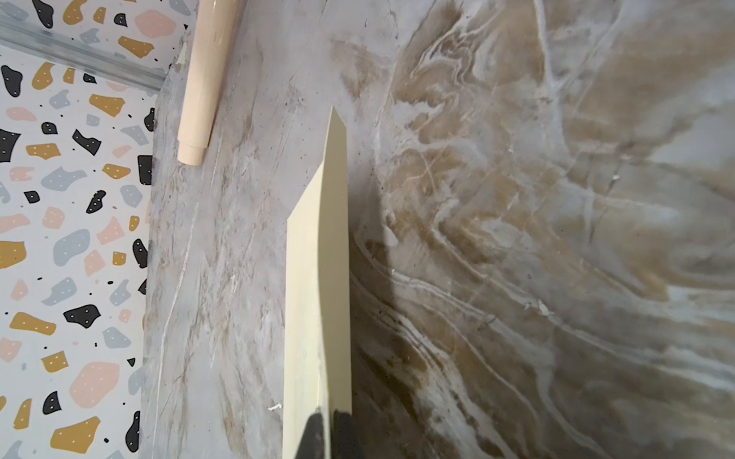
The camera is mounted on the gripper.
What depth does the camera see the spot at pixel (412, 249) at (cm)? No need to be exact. About 16 cm from the camera.
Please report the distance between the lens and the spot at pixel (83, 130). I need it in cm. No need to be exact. Around 57 cm.
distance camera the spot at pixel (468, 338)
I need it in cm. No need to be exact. Close to 14 cm.
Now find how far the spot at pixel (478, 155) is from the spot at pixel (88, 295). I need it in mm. I'd say 603 mm.
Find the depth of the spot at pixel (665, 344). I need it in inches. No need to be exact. 4 in.
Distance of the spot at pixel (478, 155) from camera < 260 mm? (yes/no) yes
